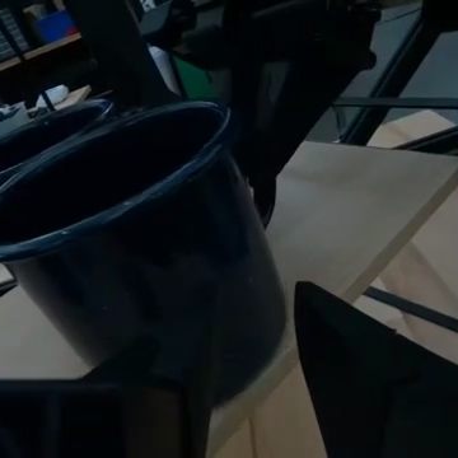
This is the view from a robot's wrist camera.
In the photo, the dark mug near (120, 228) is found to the left of the gripper.
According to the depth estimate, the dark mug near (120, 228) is 11 cm from the camera.
